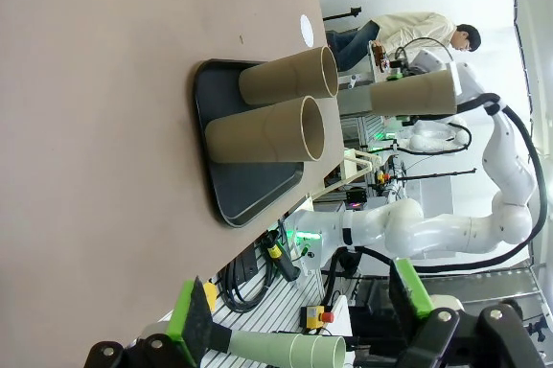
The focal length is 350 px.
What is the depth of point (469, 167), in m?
2.67
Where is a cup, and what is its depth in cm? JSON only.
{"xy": [308, 72], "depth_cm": 51.5}
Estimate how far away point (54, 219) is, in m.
0.25
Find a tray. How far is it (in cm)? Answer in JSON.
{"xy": [245, 187], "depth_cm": 57.6}
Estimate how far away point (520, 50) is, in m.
2.66
